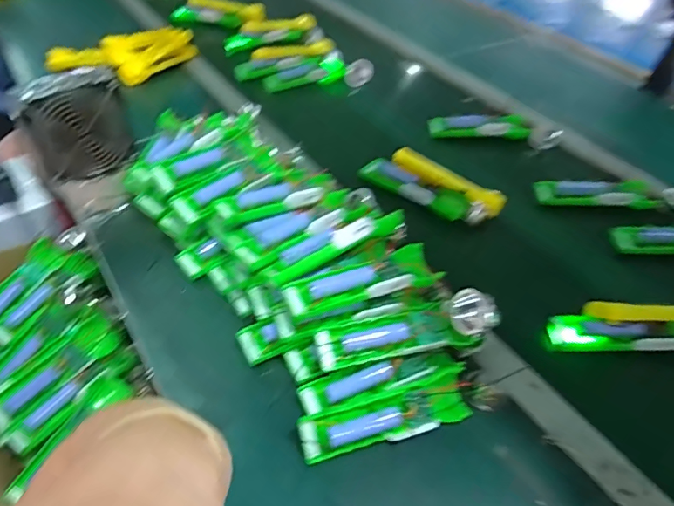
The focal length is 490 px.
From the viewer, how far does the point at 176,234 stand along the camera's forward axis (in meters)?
0.611

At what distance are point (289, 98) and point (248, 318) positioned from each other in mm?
624

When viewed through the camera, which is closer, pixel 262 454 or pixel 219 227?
pixel 262 454

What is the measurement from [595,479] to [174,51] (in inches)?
40.18

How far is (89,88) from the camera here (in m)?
0.604

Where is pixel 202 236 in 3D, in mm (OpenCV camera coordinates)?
(-176, -21, 638)

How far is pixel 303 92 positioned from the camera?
40.62 inches

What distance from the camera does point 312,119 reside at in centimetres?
105.8

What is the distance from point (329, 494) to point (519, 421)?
20.8cm

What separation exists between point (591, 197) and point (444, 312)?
0.384m

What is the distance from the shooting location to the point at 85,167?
655 millimetres

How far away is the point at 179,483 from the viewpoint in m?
0.152

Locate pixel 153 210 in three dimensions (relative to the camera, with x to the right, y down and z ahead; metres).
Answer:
(-0.246, -0.057, 0.649)

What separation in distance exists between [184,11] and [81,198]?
0.790 meters

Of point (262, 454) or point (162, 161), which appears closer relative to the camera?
point (262, 454)

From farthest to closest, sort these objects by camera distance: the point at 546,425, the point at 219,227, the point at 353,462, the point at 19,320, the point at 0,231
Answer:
the point at 0,231 → the point at 19,320 → the point at 219,227 → the point at 546,425 → the point at 353,462

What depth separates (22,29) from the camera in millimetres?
1455

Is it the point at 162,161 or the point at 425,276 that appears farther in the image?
the point at 162,161

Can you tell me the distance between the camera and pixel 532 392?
20.86 inches

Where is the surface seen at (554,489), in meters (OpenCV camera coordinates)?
(0.200, 0.218, 0.455)

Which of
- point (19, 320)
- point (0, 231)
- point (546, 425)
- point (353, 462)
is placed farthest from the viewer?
point (0, 231)

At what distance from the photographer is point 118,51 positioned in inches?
40.62

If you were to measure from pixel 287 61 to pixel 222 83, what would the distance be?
0.164 metres
